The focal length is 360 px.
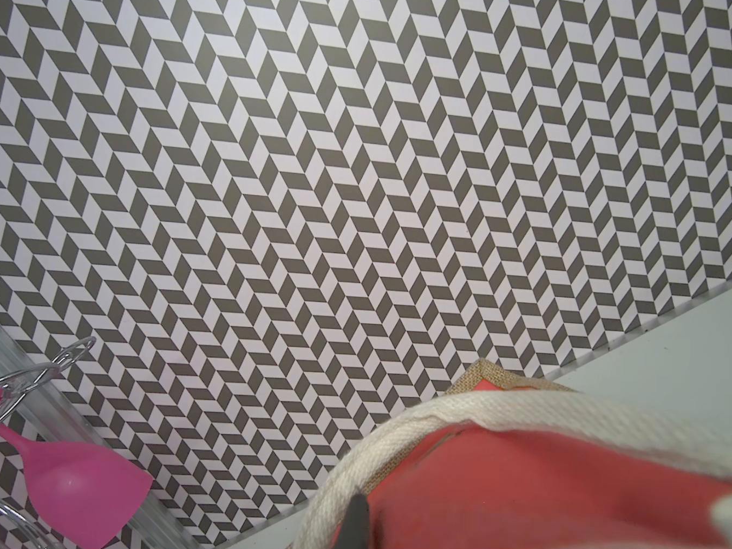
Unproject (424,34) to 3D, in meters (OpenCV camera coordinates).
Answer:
(0.060, -0.230, 0.400)

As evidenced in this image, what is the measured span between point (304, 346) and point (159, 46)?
33.9 cm

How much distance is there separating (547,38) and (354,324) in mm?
364

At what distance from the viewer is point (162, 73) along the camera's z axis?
380 millimetres

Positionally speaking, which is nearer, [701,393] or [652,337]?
[701,393]

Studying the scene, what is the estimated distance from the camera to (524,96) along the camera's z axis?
425mm

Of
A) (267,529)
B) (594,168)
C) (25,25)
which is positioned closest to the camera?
(25,25)

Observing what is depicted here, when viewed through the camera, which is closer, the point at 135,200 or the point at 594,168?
the point at 135,200

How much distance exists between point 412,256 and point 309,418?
0.25 m

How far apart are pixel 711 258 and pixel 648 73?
0.802 ft

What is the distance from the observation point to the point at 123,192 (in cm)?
40.0

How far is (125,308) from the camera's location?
42.7 centimetres

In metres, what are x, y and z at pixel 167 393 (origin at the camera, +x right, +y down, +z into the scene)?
(-0.260, 0.148, 0.455)

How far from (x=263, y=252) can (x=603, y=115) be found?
41.8 cm

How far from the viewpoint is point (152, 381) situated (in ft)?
1.48

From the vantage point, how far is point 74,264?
41.0cm

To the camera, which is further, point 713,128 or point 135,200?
point 713,128

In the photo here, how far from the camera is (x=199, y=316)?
0.44 m

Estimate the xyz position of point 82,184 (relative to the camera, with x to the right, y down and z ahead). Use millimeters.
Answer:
(-310, -90, 393)

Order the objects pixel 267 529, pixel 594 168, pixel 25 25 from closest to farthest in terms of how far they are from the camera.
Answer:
pixel 25 25 → pixel 594 168 → pixel 267 529

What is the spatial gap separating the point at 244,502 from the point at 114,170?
17.45 inches

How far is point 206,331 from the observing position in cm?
44.3

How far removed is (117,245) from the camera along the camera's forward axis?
0.41 metres
